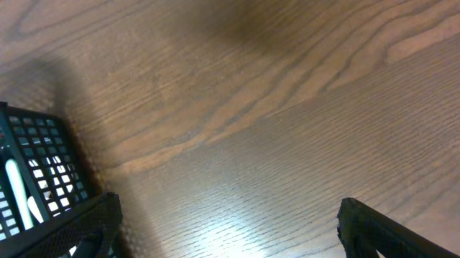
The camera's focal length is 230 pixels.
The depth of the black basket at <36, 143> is 0.242 m.
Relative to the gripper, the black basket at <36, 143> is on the left.
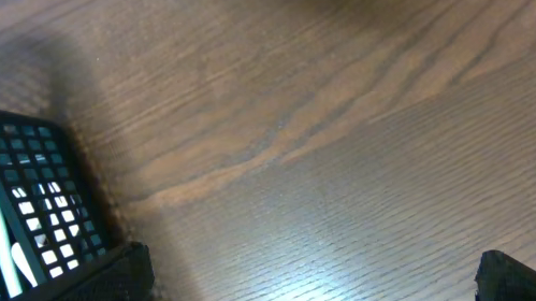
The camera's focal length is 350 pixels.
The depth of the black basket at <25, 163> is 0.242 m.
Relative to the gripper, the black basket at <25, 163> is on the left.
